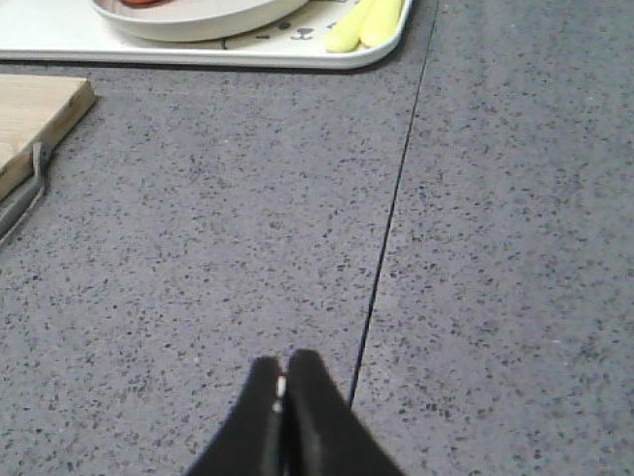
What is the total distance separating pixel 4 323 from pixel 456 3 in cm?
36.7

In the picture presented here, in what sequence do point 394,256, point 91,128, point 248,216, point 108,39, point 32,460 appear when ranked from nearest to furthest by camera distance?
point 32,460 → point 394,256 → point 248,216 → point 91,128 → point 108,39

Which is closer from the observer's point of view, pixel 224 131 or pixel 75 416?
pixel 75 416

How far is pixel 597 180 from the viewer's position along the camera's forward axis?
328mm

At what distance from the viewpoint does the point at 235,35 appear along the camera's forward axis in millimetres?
473

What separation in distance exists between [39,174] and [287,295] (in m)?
0.174

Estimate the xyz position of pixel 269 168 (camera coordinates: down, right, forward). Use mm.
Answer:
(-39, -26, 363)

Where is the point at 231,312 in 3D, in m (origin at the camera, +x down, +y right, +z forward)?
(0.033, -0.038, 0.292)

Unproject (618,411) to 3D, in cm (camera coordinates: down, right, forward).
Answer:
(6.1, 10.7, 24.2)

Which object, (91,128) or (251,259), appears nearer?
(251,259)

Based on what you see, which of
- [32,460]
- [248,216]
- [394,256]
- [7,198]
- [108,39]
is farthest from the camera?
[108,39]

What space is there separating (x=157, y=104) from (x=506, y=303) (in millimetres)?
260

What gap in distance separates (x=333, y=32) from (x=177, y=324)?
0.247 m

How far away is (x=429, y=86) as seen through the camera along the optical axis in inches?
15.91

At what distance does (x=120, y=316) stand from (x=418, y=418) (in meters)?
0.140

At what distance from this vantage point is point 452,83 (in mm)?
404

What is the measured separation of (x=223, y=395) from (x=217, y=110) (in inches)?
8.26

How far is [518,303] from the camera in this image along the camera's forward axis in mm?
280

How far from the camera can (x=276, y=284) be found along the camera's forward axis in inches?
11.84

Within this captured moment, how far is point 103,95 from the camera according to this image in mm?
441

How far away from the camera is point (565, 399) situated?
0.811 feet

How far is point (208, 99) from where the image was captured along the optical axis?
42.3 cm
